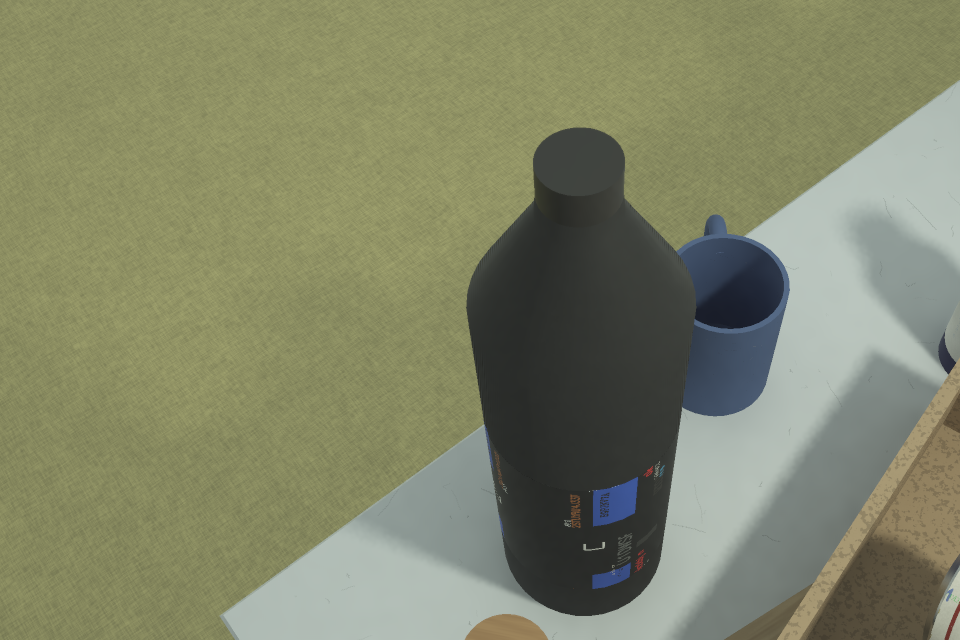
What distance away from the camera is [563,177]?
0.36 m

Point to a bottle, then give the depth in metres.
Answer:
(581,379), 0.397 metres

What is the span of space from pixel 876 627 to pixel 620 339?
0.932ft

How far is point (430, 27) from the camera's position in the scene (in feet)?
5.76

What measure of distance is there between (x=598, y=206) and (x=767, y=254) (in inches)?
10.90

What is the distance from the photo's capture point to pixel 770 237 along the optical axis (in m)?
0.72

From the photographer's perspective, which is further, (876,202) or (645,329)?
(876,202)

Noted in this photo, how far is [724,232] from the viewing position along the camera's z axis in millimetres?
632

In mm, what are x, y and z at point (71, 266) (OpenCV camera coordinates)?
(-569, -74, 1540)

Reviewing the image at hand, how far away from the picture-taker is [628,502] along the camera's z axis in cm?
48.3

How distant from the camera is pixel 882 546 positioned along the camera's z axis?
1.960ft

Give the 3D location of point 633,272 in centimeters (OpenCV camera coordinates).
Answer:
(5.3, -1.6, 38.4)

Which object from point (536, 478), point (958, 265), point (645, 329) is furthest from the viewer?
point (958, 265)

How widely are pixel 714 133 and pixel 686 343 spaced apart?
1.23 meters

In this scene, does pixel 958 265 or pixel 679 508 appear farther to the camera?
pixel 958 265

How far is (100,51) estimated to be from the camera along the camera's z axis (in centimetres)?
178.8

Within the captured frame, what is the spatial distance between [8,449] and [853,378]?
1093 millimetres

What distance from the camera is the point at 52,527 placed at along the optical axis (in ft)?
4.32
